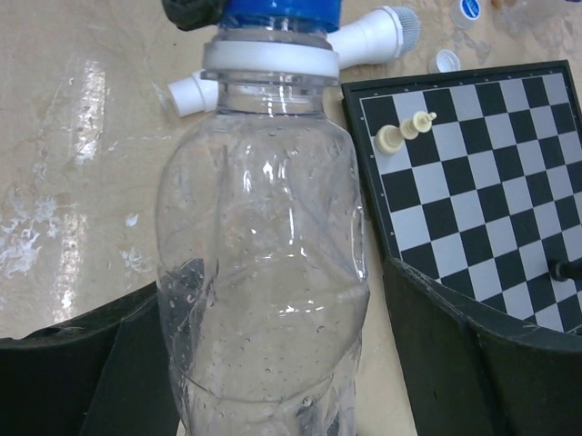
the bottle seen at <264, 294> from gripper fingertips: 8.1 cm
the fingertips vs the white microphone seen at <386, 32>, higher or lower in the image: lower
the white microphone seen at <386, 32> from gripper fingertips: 25.6 cm
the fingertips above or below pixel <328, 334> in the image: above
